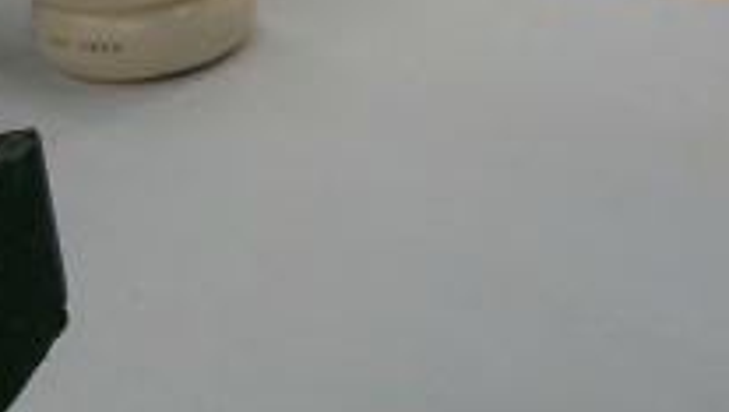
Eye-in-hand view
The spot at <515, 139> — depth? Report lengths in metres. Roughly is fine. 0.28 meters
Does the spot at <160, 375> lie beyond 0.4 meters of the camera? No
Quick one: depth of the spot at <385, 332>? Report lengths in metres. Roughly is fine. 0.20 meters
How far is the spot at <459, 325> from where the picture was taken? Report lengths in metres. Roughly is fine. 0.20 meters
